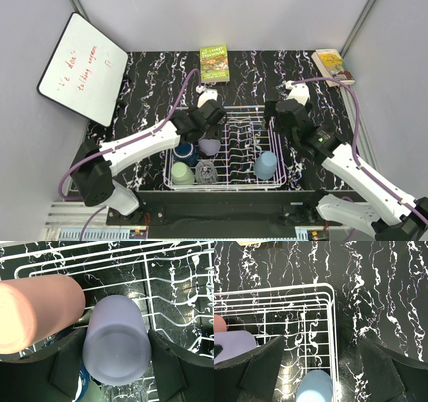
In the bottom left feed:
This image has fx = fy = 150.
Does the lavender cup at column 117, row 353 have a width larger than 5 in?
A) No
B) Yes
A) No
